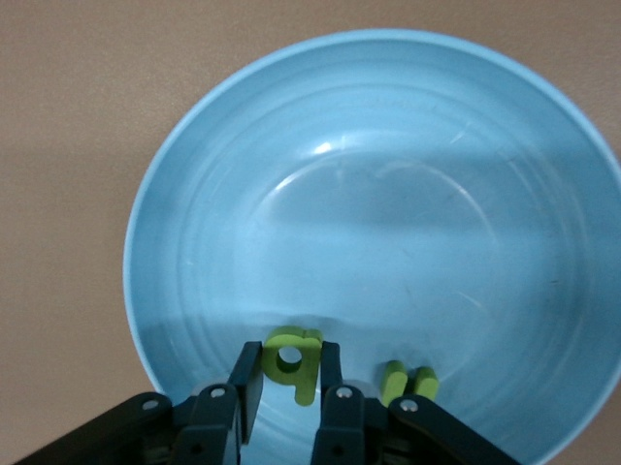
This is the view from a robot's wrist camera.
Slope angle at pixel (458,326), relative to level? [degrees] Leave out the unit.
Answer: 0
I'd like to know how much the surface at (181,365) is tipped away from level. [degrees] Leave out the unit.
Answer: 52
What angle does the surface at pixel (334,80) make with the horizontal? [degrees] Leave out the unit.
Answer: 45
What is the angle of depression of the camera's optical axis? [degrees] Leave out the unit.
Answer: 77
